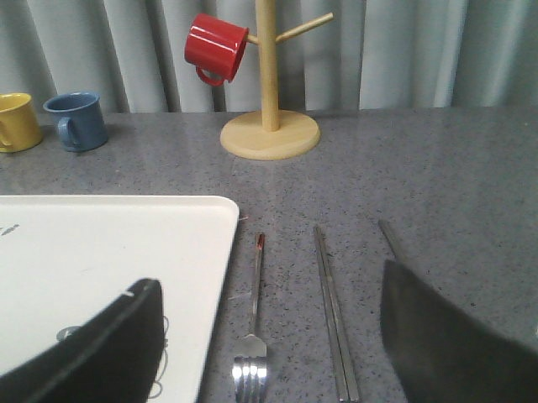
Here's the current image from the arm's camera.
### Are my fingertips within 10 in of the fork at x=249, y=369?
Yes.

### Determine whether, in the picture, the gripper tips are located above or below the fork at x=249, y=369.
Above.

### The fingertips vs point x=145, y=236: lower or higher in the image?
Lower.

